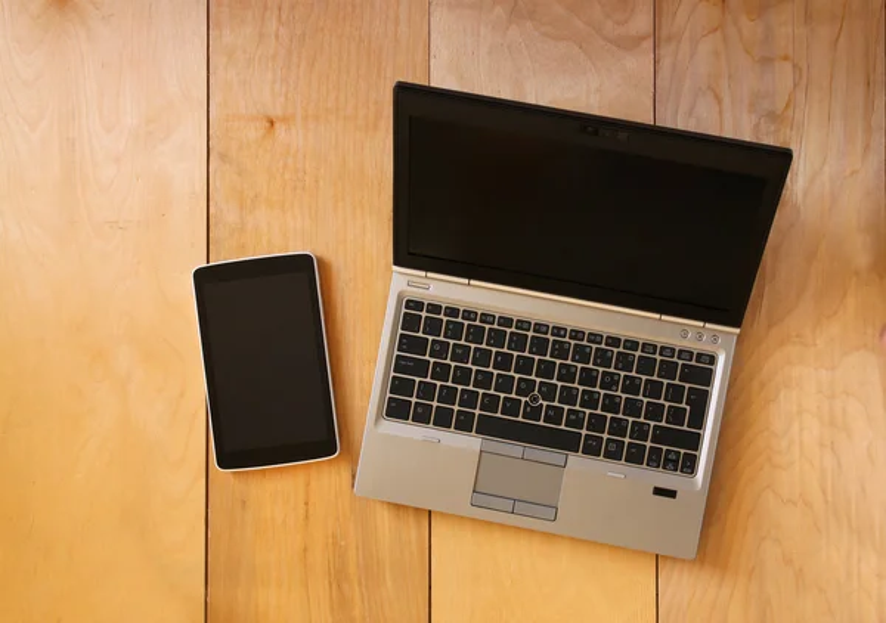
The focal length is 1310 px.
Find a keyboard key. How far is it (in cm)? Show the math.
Pixel: (529, 433)
Edges: (477, 424), (581, 443)
Apparent size = √((581 − 477)² + (443 − 424)²) = 106 px
True size ≈ 9.2 cm
Distance from the camera = focal length × true size ÷ apparent size = 1310 × 9.2 ÷ 106 = 113.7 cm
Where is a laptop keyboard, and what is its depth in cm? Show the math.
Pixel: (550, 387)
Edges: (396, 358), (703, 414)
Apparent size = √((703 − 396)² + (414 − 358)²) = 312 px
True size ≈ 27.4 cm
Distance from the camera = focal length × true size ÷ apparent size = 1310 × 27.4 ÷ 312 = 115.0 cm
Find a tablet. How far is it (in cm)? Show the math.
Pixel: (266, 362)
Edges: (253, 259), (278, 464)
Apparent size = √((278 − 253)² + (464 − 259)²) = 207 px
True size ≈ 18.6 cm
Distance from the camera = focal length × true size ÷ apparent size = 1310 × 18.6 ÷ 207 = 117.7 cm
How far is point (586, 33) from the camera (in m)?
1.196
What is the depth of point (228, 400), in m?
1.175
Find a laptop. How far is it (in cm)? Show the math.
Pixel: (563, 318)
Edges: (532, 526), (585, 114)
Apparent size = √((585 − 532)² + (526 − 114)²) = 415 px
True size ≈ 36.3 cm
Distance from the camera = focal length × true size ÷ apparent size = 1310 × 36.3 ÷ 415 = 114.6 cm
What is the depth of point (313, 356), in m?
1.173
